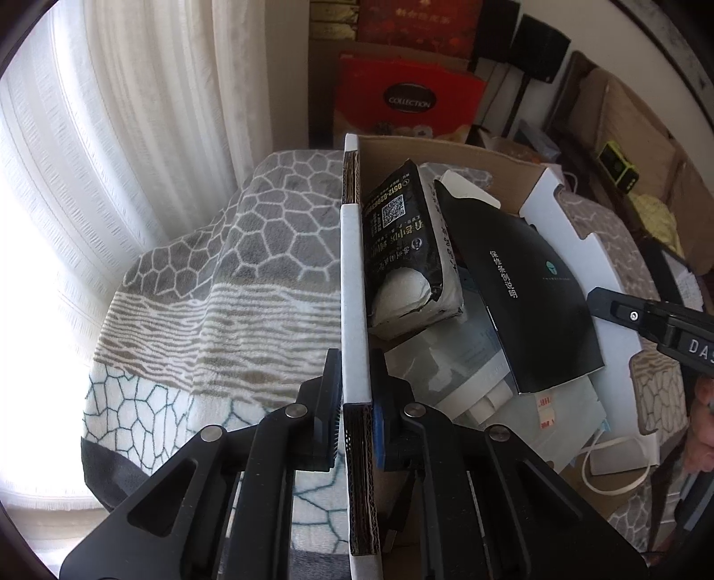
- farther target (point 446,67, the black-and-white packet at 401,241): point 446,67
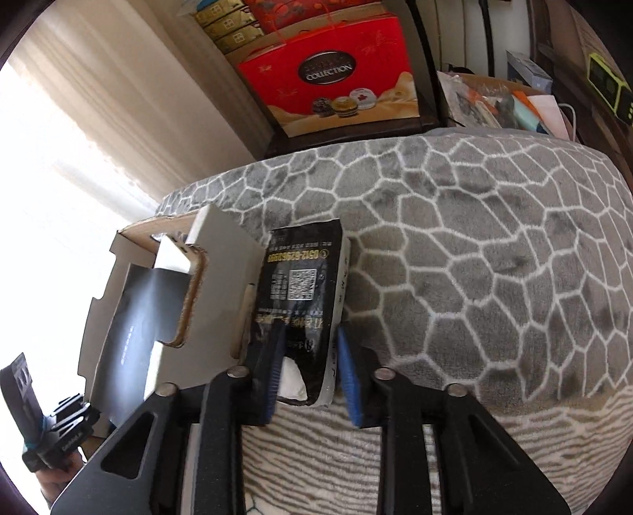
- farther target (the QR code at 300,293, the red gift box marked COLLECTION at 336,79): the red gift box marked COLLECTION
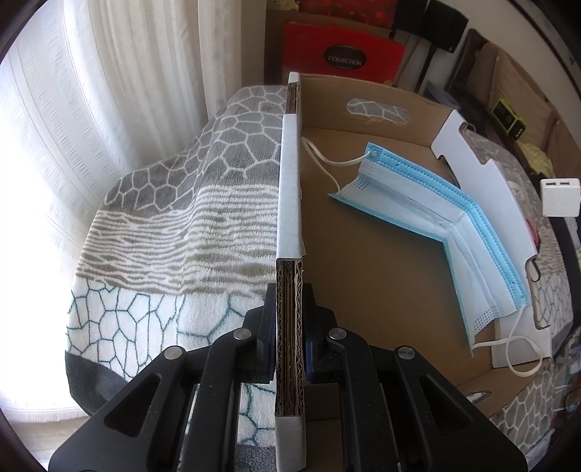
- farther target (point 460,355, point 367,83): point 367,83
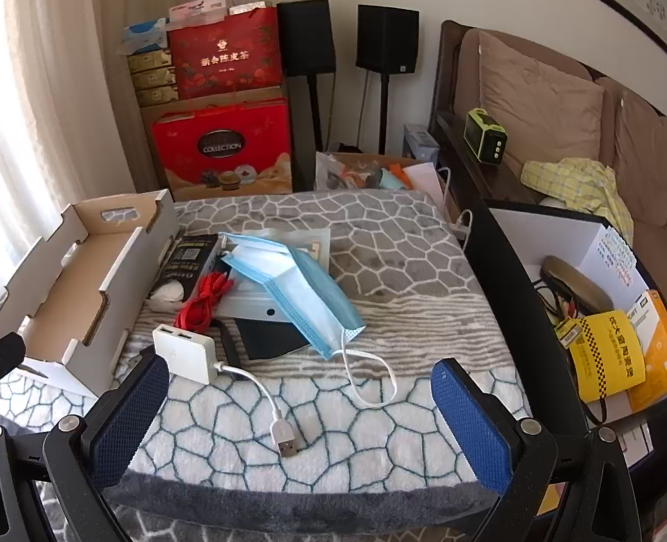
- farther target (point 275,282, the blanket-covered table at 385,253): the blanket-covered table at 385,253
